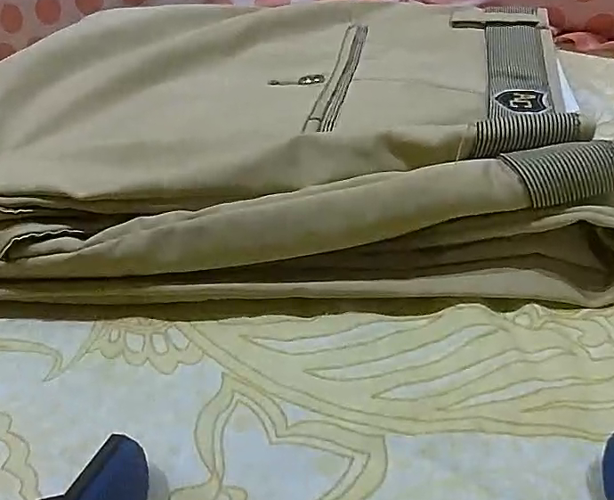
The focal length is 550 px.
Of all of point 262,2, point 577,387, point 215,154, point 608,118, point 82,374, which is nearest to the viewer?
point 577,387

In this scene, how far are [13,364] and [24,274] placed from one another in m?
0.03

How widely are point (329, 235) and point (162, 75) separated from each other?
0.551ft

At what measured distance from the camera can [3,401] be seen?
135 millimetres

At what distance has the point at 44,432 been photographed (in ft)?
0.41

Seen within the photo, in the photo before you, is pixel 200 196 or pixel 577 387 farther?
pixel 200 196

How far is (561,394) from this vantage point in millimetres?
119

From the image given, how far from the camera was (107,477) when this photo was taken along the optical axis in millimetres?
94

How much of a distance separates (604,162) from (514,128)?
0.096 feet

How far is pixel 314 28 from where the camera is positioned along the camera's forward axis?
11.29 inches

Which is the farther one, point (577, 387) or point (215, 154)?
point (215, 154)

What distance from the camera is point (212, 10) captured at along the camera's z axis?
11.90 inches

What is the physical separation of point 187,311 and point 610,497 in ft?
0.40

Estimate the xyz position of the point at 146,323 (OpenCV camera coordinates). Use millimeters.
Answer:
(-47, 21, 156)

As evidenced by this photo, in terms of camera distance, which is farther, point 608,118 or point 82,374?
point 608,118

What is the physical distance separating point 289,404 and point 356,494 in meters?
0.03

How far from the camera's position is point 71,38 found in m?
0.28

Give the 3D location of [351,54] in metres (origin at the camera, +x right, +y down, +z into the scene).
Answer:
(0.020, -0.096, 0.260)

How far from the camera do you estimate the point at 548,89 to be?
22.1 centimetres

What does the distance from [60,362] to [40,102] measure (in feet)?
0.56

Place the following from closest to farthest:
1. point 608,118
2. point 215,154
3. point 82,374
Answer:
point 82,374 < point 215,154 < point 608,118

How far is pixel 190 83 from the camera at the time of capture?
25.6 cm

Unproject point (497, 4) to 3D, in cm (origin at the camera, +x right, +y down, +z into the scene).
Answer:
(13.7, -18.6, 36.6)
